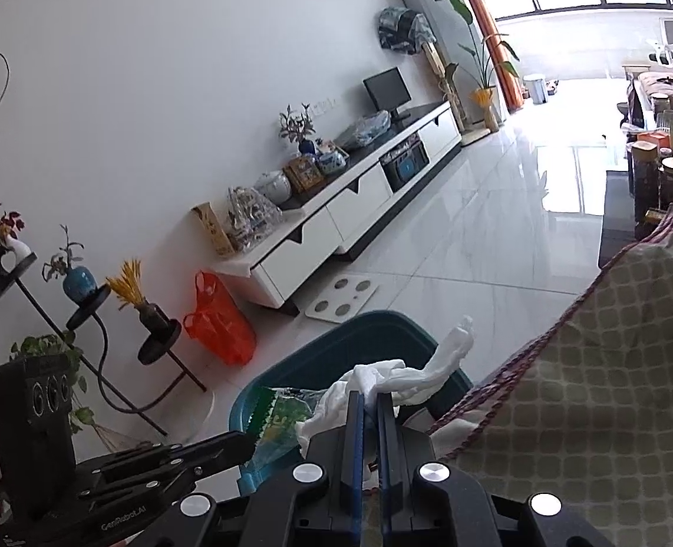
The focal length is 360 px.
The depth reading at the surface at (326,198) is 171cm.
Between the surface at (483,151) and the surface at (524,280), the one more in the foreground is the surface at (524,280).
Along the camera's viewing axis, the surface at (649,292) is 14cm out.
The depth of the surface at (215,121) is 164cm.
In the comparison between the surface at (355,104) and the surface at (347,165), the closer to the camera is the surface at (347,165).
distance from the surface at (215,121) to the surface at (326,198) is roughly 70cm
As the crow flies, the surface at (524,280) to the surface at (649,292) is 121cm.
